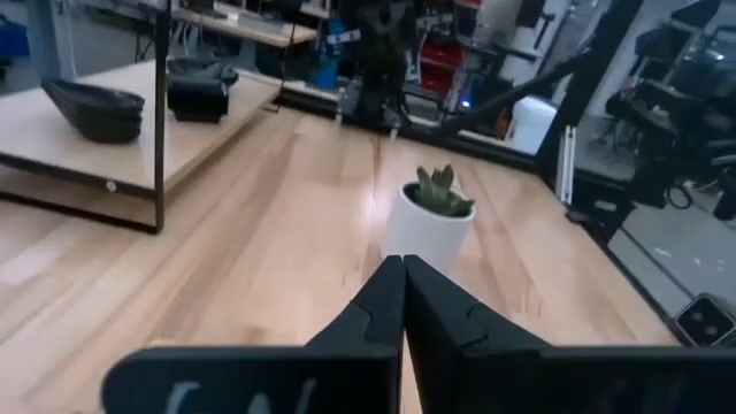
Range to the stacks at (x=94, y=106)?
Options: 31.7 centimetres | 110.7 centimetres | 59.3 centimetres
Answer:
31.7 centimetres
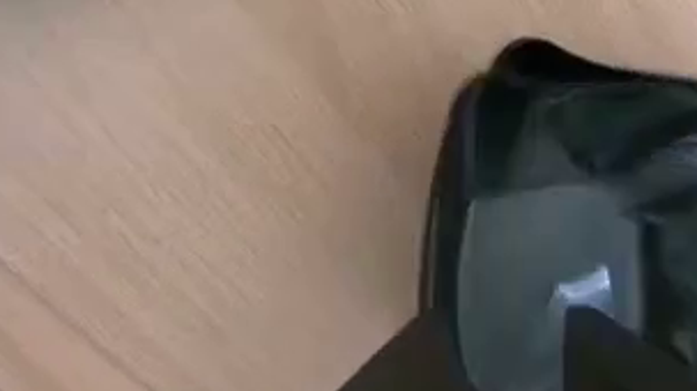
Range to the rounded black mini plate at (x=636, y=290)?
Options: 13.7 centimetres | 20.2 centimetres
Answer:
13.7 centimetres
